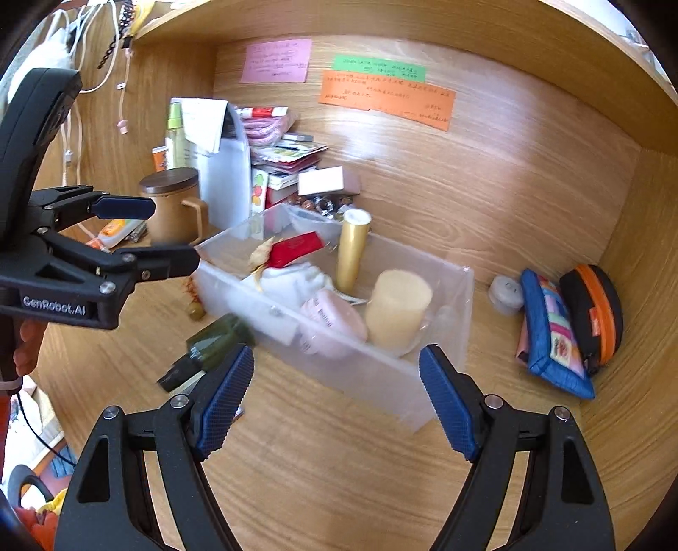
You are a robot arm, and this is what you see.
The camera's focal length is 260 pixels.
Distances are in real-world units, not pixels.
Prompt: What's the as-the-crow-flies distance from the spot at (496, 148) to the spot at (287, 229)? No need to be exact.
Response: My estimate is 33cm.

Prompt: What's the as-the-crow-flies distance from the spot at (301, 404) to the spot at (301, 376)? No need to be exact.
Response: My estimate is 3cm.

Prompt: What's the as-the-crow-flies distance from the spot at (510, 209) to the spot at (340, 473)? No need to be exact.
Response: My estimate is 39cm.

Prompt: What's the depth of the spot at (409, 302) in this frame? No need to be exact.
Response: Roughly 22cm.

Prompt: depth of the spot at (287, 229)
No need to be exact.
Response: Somewhere near 37cm.

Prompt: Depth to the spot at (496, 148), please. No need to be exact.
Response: 28cm, roughly.

